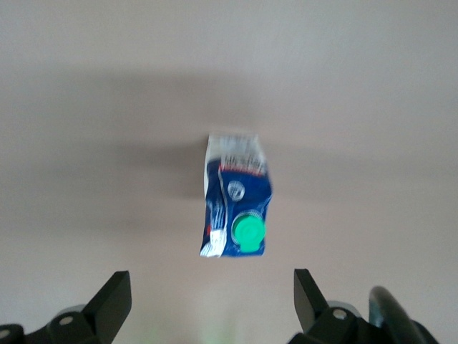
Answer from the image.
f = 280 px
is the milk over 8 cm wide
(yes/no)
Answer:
no
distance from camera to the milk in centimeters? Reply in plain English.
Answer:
25.2 cm from the camera.
